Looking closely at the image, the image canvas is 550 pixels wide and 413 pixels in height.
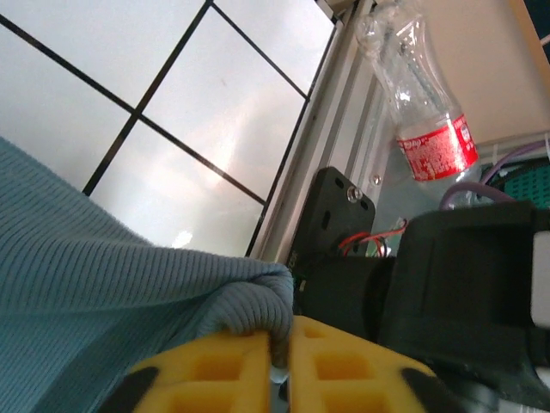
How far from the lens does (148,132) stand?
0.188 meters

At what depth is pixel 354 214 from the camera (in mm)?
281

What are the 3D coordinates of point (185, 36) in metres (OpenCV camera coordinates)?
(-0.055, -0.106, 0.209)

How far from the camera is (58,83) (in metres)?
0.162

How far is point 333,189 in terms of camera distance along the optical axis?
0.266 meters

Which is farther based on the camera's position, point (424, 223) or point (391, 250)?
point (391, 250)

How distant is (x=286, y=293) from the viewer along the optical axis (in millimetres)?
91

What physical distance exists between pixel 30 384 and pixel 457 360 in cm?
14.6

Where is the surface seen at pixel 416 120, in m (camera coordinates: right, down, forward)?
(0.134, -0.083, 0.316)

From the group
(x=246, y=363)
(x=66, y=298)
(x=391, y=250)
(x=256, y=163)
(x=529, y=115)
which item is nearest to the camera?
(x=246, y=363)

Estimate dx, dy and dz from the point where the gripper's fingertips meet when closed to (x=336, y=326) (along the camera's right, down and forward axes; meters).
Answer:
(0.034, 0.033, 0.099)

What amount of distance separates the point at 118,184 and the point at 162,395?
0.140 metres

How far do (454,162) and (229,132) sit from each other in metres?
0.209

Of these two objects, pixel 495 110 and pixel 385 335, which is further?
pixel 495 110

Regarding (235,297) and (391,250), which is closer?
(235,297)

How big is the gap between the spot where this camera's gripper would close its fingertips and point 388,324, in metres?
0.077

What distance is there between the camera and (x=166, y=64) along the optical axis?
0.652 ft

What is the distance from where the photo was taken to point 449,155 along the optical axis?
0.303m

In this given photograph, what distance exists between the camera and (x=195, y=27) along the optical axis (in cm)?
21.4

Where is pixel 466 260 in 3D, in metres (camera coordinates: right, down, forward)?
(0.079, 0.021, 0.138)

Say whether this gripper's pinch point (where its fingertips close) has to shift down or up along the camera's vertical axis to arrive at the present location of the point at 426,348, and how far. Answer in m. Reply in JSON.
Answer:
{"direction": "down", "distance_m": 0.020}

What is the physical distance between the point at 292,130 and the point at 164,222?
124mm

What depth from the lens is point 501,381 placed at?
0.120 metres

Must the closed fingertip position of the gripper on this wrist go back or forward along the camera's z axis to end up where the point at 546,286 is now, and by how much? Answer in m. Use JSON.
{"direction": "forward", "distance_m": 0.022}

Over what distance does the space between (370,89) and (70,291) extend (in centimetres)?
31.9

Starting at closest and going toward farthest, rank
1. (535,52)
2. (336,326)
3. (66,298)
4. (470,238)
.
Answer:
(66,298) < (470,238) < (336,326) < (535,52)

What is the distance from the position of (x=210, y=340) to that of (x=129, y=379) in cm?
1.9
